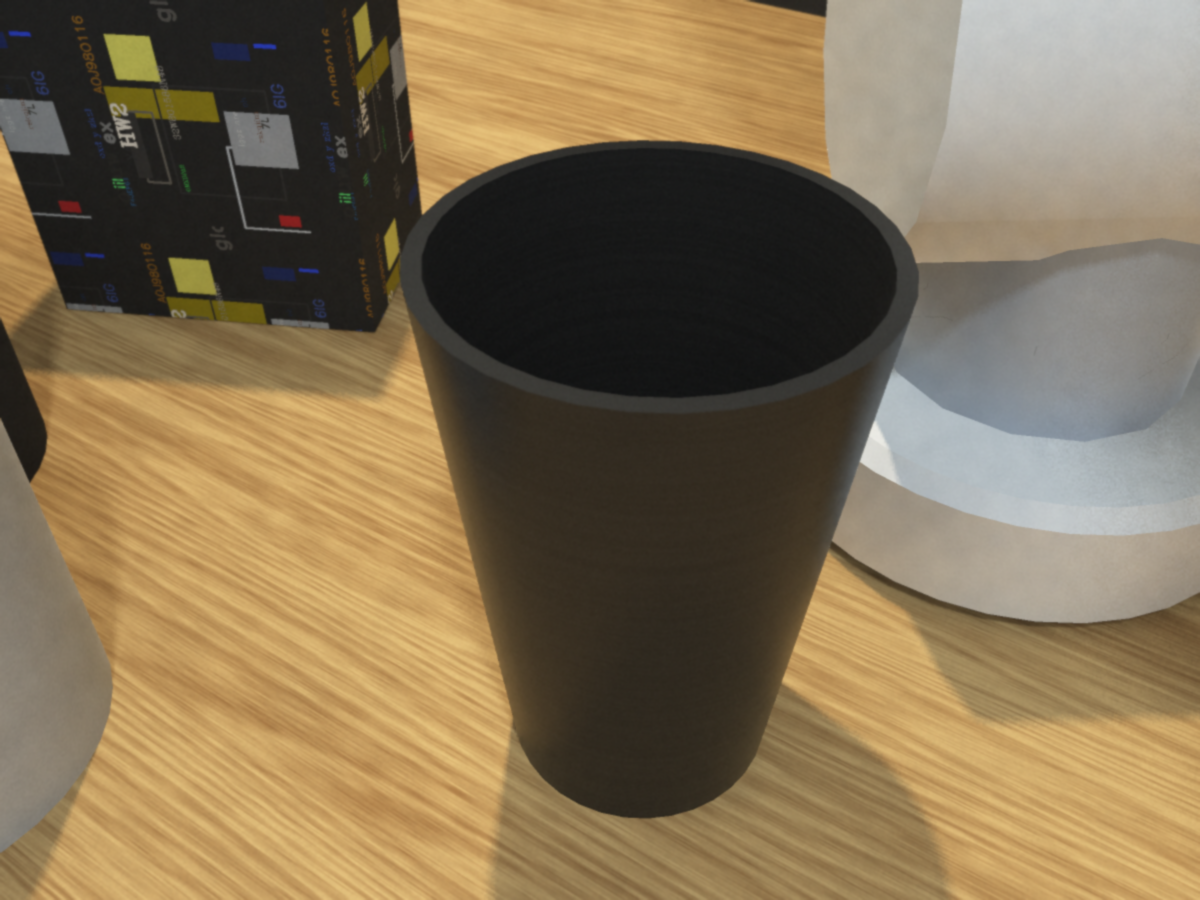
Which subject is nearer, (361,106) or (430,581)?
(430,581)

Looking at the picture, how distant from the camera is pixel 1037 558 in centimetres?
23.1

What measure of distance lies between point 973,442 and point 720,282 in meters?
0.079

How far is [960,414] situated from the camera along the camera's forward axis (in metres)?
0.247

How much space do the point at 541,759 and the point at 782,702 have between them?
0.053m

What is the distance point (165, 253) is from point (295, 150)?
0.057 meters

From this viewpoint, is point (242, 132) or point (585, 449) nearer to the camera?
point (585, 449)

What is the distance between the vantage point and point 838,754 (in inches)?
8.71

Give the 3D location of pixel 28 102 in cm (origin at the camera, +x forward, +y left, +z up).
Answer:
(29.6, 15.2, 9.3)

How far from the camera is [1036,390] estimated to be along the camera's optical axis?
0.234 metres

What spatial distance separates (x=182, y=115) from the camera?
29.3cm

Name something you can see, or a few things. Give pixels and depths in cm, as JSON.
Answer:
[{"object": "cup", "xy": [652, 501], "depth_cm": 14.4}]

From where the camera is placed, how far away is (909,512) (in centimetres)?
23.8

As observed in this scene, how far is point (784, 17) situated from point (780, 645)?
1.404 ft

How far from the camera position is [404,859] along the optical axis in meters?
0.204

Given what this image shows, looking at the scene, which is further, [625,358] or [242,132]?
[242,132]

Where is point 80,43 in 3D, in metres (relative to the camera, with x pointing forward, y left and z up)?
(0.283, 0.133, 0.104)

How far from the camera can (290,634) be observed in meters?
0.244
